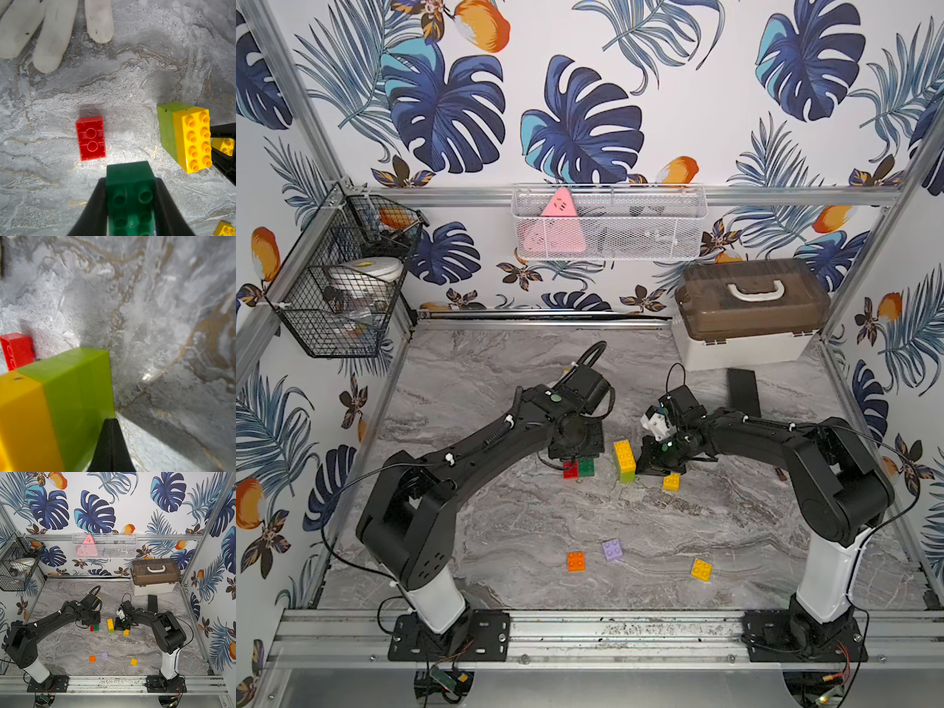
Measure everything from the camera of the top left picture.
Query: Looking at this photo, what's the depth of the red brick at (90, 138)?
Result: About 17.0 centimetres.
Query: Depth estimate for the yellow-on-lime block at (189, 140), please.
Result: It's about 12.5 centimetres away.
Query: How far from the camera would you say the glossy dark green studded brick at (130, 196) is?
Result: It's 8.3 centimetres away.
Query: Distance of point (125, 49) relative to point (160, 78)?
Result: roughly 6.1 centimetres
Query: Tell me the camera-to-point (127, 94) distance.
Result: It's 18.4 centimetres away.
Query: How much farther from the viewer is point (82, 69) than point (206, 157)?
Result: My estimate is 4.3 centimetres.
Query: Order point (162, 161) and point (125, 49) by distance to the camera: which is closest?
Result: It's point (125, 49).
